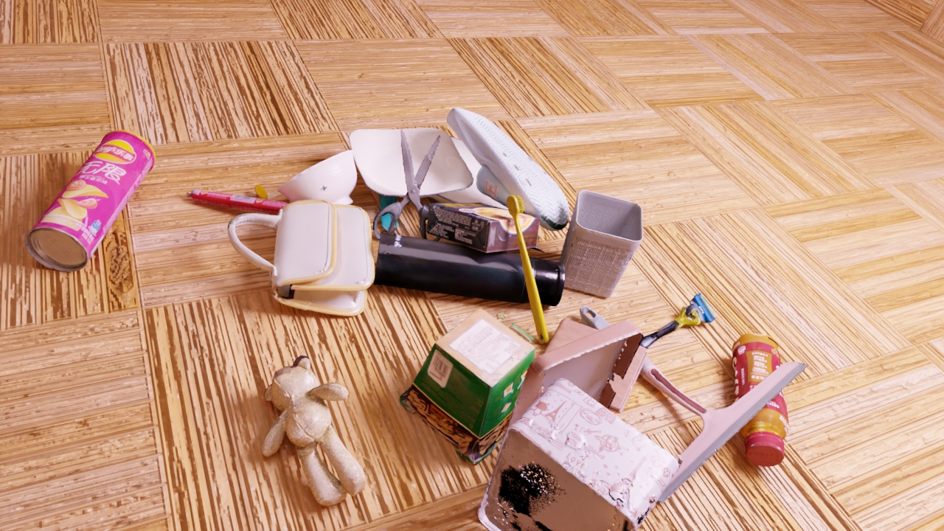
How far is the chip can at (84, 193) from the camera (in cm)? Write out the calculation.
Edge pixels: (142, 137), (42, 264)
Real size parallel to the image plane ≈ 20.4 cm
Size in pixels = √((142 − 42)² + (264 − 137)²) = 162 px
Focal length ≈ 680 px
Distance = focal length × real size ÷ size in pixels = 680 × 20.4 ÷ 162 = 85.6 cm
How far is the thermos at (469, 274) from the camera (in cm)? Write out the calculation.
Edge pixels: (377, 257), (564, 285)
Real size parallel to the image plane ≈ 25.0 cm
Size in pixels = √((564 − 377)² + (285 − 257)²) = 189 px
Distance = focal length × real size ÷ size in pixels = 680 × 25.0 ÷ 189 = 89.9 cm
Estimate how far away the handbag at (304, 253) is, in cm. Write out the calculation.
Edge pixels: (228, 237), (372, 237)
Real size parallel to the image plane ≈ 18.0 cm
Size in pixels = 372 − 228 = 144 px
Distance = focal length × real size ÷ size in pixels = 680 × 18.0 ÷ 144 = 85.0 cm
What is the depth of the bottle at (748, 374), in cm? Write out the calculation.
Edge pixels: (751, 334), (769, 466)
Real size parallel to the image plane ≈ 16.1 cm
Size in pixels = √((769 − 751)² + (466 − 334)²) = 133 px
Distance = focal length × real size ÷ size in pixels = 680 × 16.1 ÷ 133 = 82.3 cm
